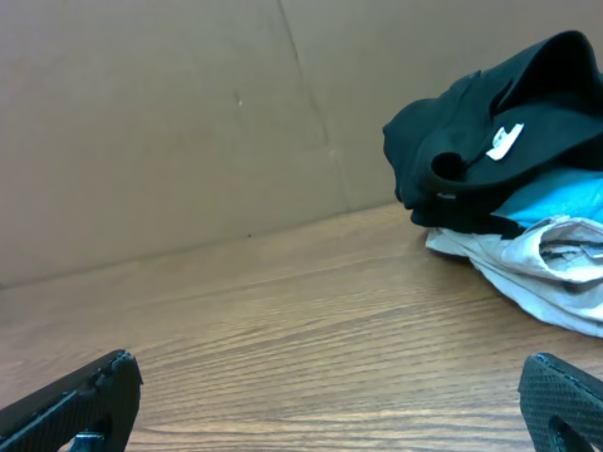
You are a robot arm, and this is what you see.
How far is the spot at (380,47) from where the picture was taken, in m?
Close to 0.510m.
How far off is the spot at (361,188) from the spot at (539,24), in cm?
Around 31.1cm.
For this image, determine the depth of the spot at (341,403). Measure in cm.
About 32.5cm from the camera.
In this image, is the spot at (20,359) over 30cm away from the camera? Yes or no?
Yes
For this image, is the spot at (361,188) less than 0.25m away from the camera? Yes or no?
No
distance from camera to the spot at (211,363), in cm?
Roughly 43.3cm.
